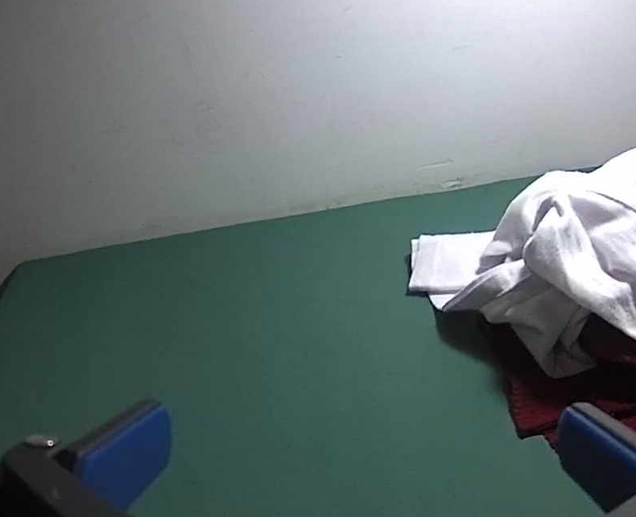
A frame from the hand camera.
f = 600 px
Operator: camera to point [3, 111] distance pls
(Unit: centimeters) Answer in JSON.
Robot: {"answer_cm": 62}
Operator: camera to point [400, 430] distance pls
(Unit: centimeters) Answer in JSON.
Robot: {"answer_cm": 44}
Operator: camera to point [155, 217] distance pls
(Unit: centimeters) Answer in JSON.
Robot: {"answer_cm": 72}
Operator: camera to point [9, 300] distance pls
(Unit: centimeters) Answer in JSON.
Robot: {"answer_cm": 64}
Operator: camera to point [224, 95] distance pls
(Unit: centimeters) Answer in JSON.
Robot: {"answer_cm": 66}
